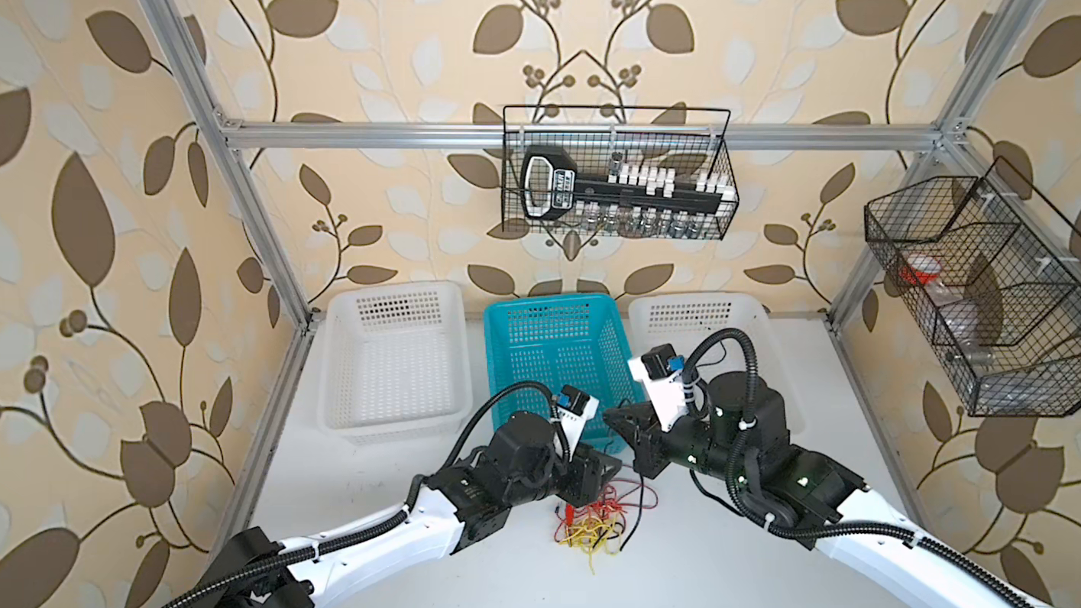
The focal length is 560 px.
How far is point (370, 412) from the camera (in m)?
1.07
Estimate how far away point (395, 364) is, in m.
1.14
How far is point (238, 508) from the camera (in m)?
1.00
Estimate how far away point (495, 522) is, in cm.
61.7
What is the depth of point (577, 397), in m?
0.70
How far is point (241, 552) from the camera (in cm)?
45.4
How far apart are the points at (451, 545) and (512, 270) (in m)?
0.72
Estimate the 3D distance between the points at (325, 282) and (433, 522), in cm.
81.2
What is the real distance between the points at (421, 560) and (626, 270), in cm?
79.1
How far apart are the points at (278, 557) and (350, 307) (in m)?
0.76
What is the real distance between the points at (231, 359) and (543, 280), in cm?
61.4
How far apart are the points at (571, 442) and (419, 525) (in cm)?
23.9
